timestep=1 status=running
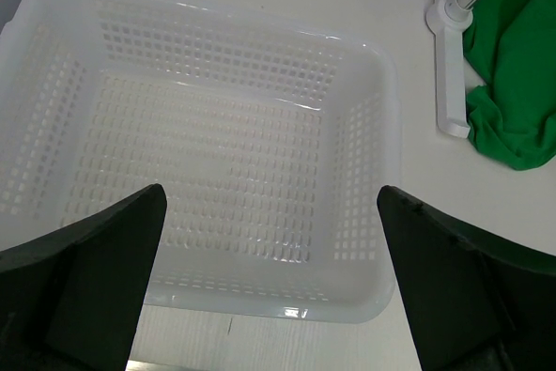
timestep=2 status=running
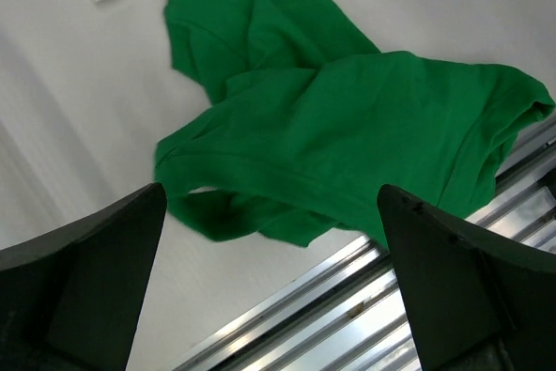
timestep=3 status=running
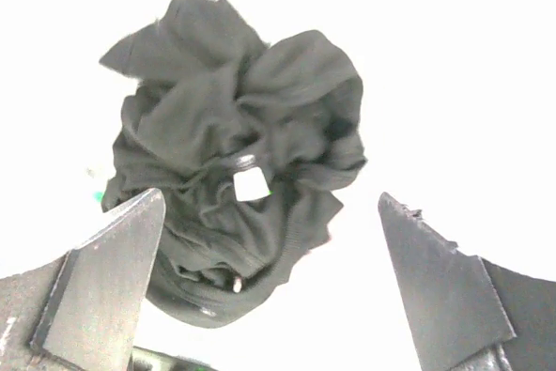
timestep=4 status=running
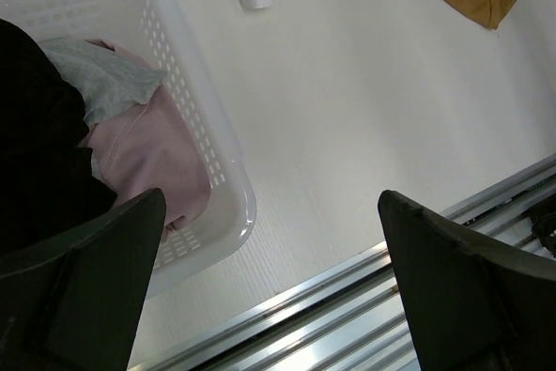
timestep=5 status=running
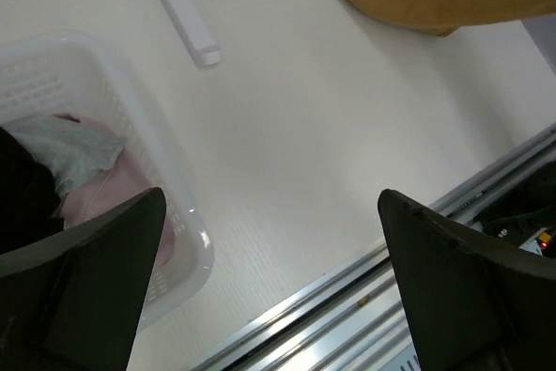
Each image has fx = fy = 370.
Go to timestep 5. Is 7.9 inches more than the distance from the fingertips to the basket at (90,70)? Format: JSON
{"result": false}
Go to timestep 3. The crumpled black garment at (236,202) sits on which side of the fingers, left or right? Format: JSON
{"result": "left"}
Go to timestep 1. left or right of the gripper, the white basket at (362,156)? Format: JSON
{"result": "right"}
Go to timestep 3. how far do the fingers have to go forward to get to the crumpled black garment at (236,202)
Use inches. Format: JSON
{"result_in": 2.1}
